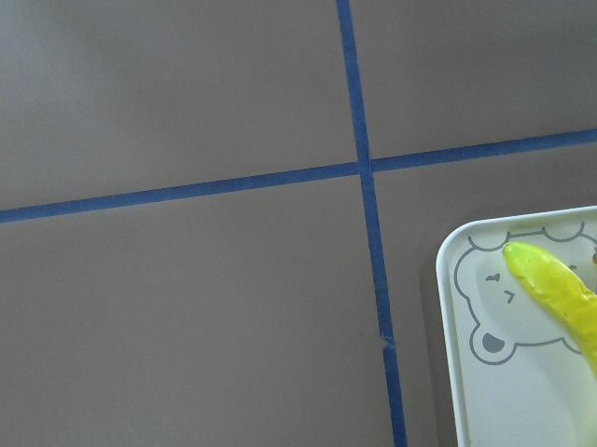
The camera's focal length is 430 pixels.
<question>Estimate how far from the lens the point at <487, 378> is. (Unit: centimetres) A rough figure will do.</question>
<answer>Estimated at 33 cm.</answer>
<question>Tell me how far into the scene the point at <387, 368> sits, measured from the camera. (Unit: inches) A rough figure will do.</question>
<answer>I'd estimate 13 in.</answer>
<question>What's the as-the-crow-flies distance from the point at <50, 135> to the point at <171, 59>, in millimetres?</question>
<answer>Around 115 mm, point to point.</answer>
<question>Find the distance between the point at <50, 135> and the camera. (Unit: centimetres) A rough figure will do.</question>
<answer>About 35 cm.</answer>
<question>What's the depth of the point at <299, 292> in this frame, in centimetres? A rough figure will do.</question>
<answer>Roughly 34 cm from the viewpoint.</answer>
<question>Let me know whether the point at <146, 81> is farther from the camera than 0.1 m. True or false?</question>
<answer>True.</answer>
